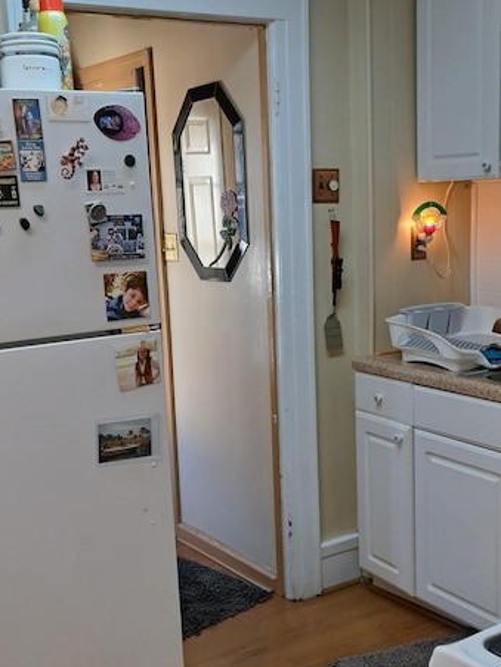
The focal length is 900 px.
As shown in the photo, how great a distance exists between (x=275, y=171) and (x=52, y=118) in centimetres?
130

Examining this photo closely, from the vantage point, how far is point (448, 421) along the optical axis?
2.85m

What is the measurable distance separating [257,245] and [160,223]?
0.86 m

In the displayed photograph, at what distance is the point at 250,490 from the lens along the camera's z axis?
11.7 feet

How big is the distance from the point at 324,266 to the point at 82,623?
164 centimetres

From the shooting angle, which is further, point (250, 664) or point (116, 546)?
point (250, 664)

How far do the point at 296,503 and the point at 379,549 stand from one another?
1.12ft

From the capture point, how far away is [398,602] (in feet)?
10.7

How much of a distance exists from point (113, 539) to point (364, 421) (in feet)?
4.57

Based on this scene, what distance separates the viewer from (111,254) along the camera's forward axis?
2004mm

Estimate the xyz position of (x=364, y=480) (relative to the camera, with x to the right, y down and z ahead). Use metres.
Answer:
(0.42, 0.54, 3.27)

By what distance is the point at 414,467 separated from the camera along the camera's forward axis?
119 inches

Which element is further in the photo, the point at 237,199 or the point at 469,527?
the point at 237,199

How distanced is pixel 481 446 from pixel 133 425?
1207 mm

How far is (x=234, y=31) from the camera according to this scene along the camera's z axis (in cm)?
325

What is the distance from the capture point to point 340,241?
10.7ft

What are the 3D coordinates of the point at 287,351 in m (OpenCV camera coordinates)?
(0.13, 0.07, 3.19)

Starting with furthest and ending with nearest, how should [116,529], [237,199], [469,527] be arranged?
1. [237,199]
2. [469,527]
3. [116,529]

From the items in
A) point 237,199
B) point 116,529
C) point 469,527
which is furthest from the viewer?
point 237,199

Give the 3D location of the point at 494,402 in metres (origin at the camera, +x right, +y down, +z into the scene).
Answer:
(0.73, 0.21, 2.68)

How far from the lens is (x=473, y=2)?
118 inches

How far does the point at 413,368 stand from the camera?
118 inches

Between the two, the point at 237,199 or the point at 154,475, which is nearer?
the point at 154,475
